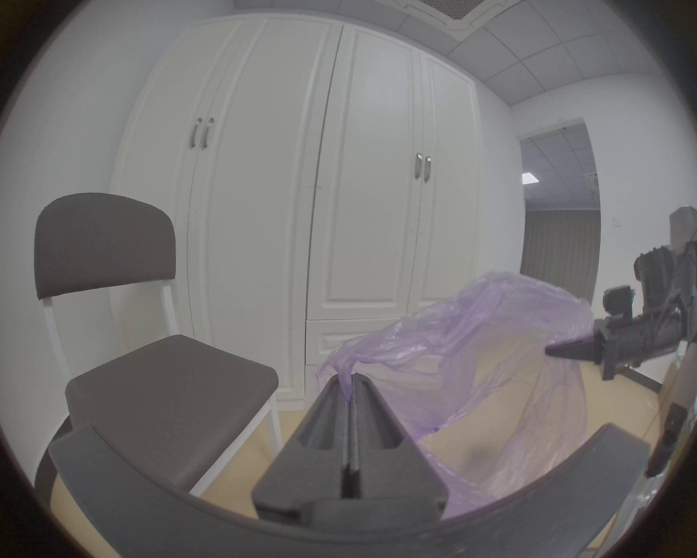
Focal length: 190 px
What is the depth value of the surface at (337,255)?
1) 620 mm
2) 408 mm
1
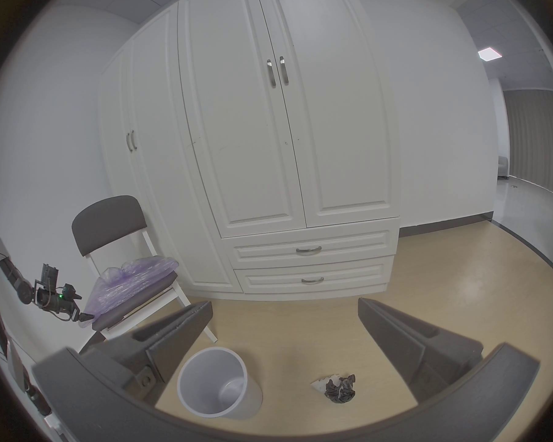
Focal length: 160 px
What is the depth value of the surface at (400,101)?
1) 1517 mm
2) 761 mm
2
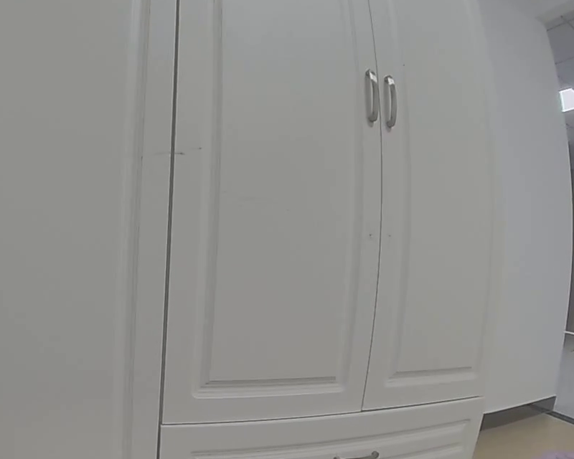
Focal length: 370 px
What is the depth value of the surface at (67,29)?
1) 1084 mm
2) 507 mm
2
